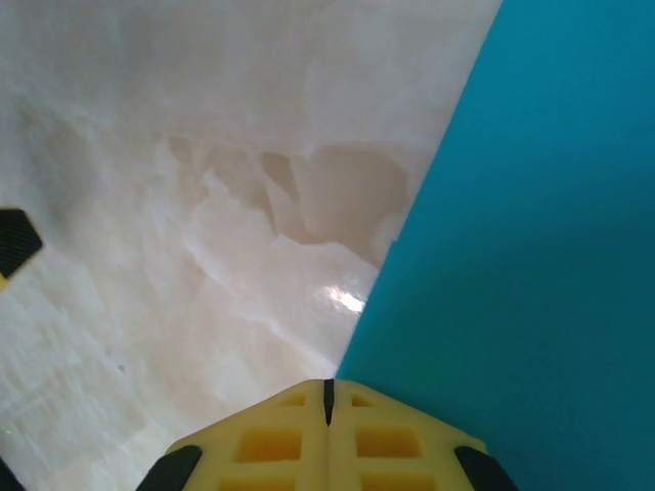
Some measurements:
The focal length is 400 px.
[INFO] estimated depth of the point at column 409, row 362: 8.9 centimeters.
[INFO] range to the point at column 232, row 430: 6.9 centimeters.
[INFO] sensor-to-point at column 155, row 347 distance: 15.0 centimeters.
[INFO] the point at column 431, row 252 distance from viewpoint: 8.2 centimeters.
